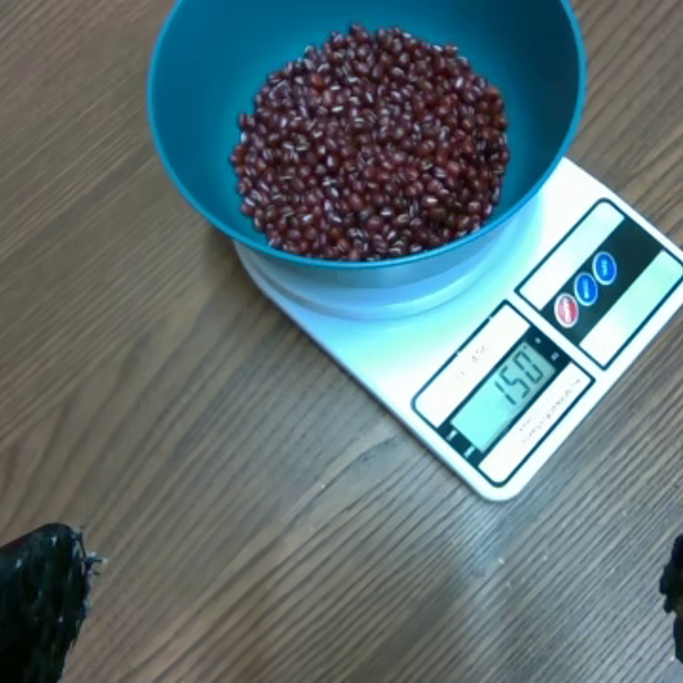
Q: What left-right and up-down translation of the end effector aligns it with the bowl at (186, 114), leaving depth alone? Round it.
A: Roughly 8 centimeters left and 4 centimeters up.
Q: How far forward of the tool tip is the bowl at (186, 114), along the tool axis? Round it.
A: Roughly 20 centimeters.
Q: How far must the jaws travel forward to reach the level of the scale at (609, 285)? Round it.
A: 20 centimeters.
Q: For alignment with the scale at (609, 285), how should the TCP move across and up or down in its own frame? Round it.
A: The gripper should go 11 centimeters right and 3 centimeters down.
